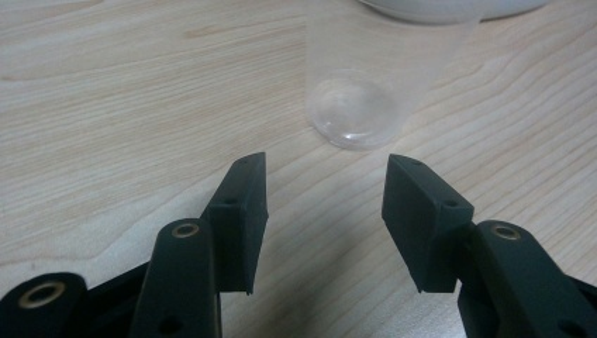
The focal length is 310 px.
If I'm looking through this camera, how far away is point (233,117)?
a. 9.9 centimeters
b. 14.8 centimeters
b.
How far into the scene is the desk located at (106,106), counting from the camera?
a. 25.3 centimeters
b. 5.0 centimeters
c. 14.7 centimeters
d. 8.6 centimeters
c.
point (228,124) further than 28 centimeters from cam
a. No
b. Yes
a.
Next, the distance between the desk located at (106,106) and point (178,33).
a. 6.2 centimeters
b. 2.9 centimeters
a.
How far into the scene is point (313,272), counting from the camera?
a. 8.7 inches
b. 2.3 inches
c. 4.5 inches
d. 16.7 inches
c.
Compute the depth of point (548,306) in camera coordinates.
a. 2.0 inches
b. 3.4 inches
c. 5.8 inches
a.
